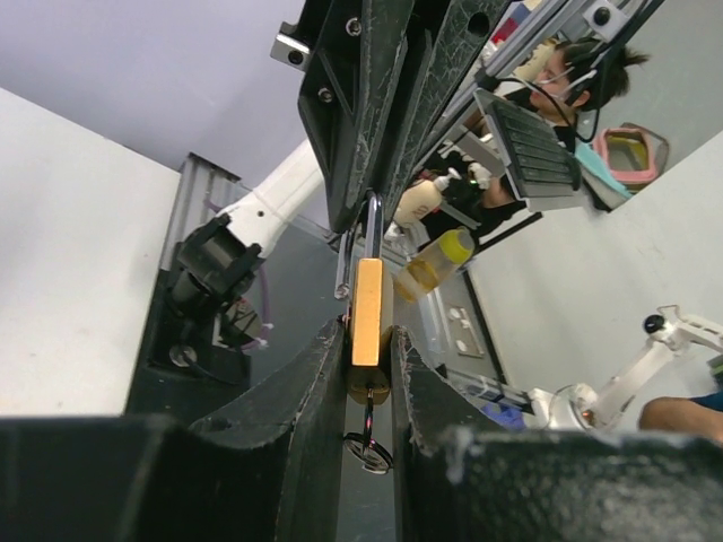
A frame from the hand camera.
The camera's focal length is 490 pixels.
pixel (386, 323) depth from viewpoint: 13.1cm
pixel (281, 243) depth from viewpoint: 84.2cm
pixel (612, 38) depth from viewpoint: 62.3cm
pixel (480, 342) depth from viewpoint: 272.2cm
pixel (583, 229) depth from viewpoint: 258.2cm
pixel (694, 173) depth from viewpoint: 220.6cm
